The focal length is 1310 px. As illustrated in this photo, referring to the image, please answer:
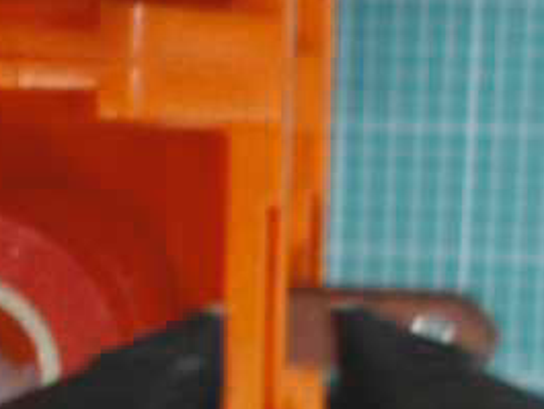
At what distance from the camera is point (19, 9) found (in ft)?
0.732

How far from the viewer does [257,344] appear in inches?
10.48

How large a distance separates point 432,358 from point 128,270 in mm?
127

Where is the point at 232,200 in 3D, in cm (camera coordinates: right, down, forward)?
(-0.8, -0.1, 26.4)

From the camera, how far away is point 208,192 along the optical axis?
288 mm

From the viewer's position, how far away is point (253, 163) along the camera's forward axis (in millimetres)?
262

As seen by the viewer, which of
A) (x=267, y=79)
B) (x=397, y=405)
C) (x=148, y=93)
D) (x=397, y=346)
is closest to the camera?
(x=397, y=405)

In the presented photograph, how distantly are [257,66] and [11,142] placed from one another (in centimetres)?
6.8

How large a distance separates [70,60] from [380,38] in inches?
11.87

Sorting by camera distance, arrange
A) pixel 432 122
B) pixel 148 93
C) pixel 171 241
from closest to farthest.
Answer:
1. pixel 148 93
2. pixel 171 241
3. pixel 432 122

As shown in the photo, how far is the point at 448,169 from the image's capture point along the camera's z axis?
1.682 feet

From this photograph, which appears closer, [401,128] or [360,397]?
[360,397]

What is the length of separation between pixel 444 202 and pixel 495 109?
41 mm

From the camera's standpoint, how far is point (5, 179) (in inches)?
11.59

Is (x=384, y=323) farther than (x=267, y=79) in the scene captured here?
No

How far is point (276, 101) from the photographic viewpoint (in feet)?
0.853

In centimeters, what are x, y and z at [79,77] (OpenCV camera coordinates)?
(-3.3, -2.2, 22.5)

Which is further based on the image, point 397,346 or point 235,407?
point 235,407

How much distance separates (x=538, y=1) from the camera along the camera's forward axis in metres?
0.505

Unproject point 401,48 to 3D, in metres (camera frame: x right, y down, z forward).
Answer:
(0.050, -0.061, 0.513)

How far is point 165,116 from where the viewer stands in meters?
0.233

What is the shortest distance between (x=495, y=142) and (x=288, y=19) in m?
0.261
